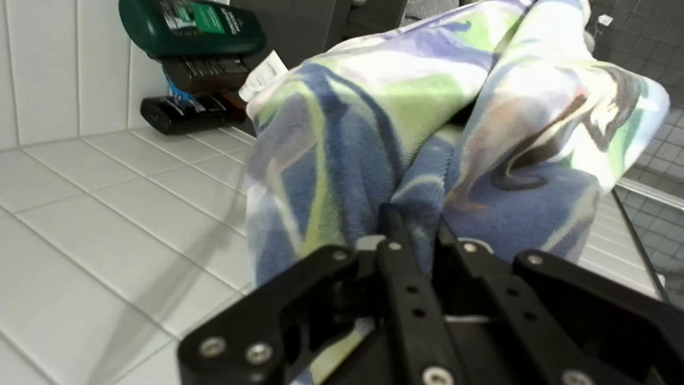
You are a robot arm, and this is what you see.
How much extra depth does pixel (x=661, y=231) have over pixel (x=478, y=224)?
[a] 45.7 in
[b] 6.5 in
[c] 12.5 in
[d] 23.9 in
a
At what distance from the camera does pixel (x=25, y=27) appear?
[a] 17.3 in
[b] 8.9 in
a
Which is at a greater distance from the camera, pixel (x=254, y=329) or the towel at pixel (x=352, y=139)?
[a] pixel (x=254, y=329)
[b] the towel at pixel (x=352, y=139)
b
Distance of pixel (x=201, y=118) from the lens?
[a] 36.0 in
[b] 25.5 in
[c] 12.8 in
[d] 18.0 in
b
